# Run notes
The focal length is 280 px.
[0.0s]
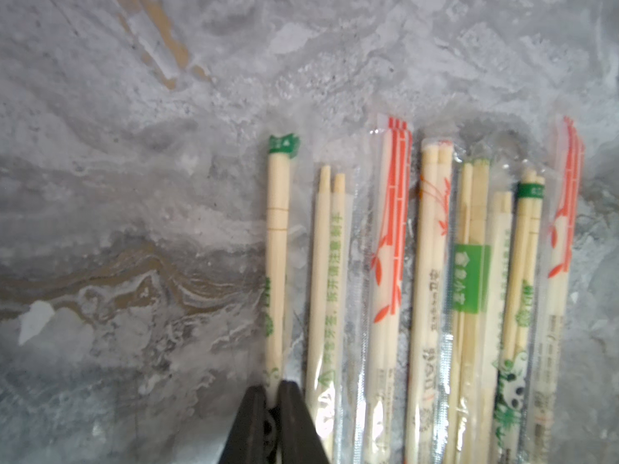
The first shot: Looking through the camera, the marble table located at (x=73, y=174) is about 2.8 inches away.
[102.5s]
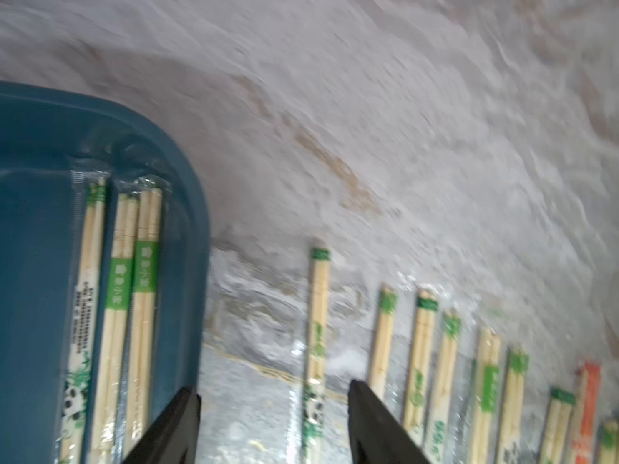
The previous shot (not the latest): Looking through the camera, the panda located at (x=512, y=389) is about 5.5 inches away.
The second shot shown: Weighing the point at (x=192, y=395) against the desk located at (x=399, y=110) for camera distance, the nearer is the point at (x=192, y=395).
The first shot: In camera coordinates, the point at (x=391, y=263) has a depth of 4.2 inches.
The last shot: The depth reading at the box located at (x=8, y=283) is 5.1 inches.
